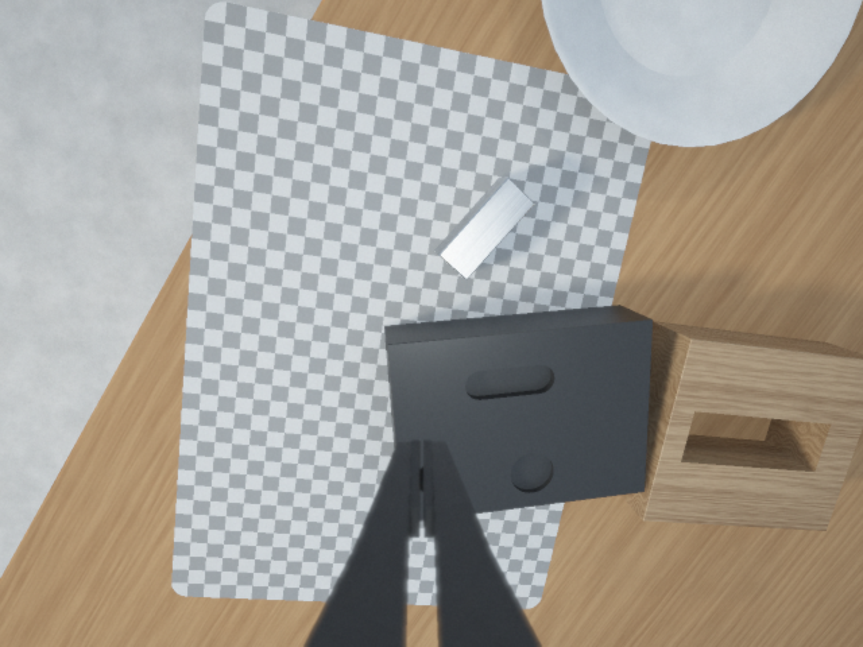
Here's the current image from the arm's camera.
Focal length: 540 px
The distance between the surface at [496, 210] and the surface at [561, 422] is 0.137 m.
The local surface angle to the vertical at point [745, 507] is 90 deg.
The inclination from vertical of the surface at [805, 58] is 62 deg.
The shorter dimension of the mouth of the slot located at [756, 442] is 0.036 m.
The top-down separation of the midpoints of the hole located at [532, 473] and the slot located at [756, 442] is 0.152 m.
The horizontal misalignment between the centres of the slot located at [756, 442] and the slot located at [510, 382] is 0.175 m.
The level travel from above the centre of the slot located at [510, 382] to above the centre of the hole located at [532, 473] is 0.064 m.
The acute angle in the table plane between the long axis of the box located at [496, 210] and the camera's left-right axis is 48 deg.
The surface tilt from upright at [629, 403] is 90 deg.
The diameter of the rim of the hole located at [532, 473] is 0.028 m.
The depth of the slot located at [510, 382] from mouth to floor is 0.007 m.
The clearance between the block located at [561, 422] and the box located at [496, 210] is 0.030 m.
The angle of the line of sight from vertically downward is 16 deg.
